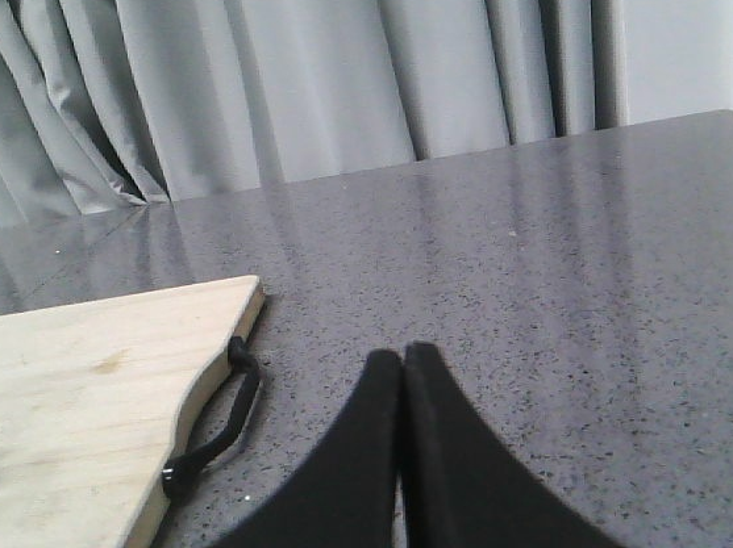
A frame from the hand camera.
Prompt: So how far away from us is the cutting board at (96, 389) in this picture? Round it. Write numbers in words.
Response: thirty-three centimetres

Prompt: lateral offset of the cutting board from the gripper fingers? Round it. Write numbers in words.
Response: left by fifteen centimetres

